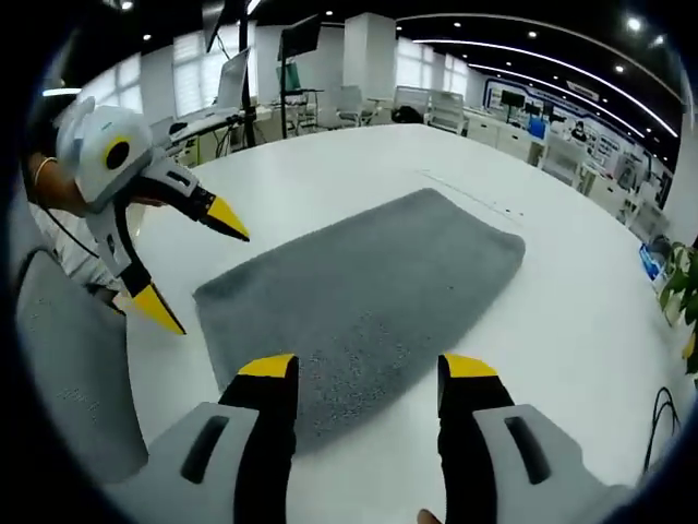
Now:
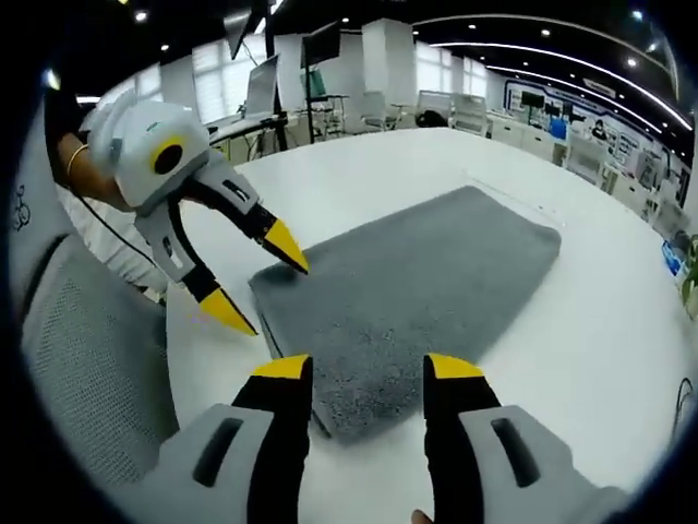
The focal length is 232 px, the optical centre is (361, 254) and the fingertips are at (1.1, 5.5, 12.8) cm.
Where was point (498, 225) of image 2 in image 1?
[460, 230]
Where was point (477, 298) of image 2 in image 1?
[435, 302]
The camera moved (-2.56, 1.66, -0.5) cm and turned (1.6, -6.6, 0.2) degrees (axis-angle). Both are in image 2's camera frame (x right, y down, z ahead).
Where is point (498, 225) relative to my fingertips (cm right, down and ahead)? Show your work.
In image 1: (460, 230)
Lens distortion: too large to triangulate
Estimated depth: about 28.3 cm
Right of the camera: about 19.4 cm
Down from the camera: about -4.0 cm
Offset = (right, down, depth) - fingertips = (19.4, -4.0, 28.3) - (1.1, 5.5, 12.8) = (18.3, -9.5, 15.5) cm
Would the fingertips close on that exact spot? no
